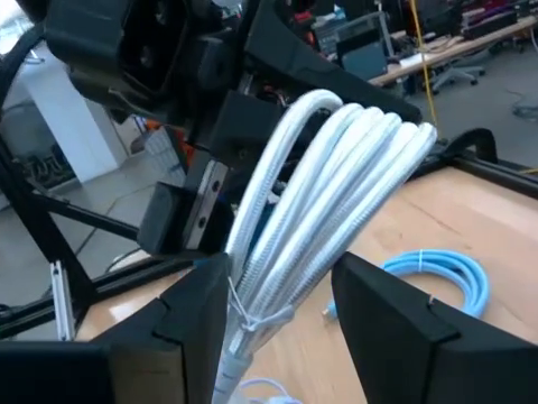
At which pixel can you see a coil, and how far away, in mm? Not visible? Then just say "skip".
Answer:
(332, 178), 101 mm
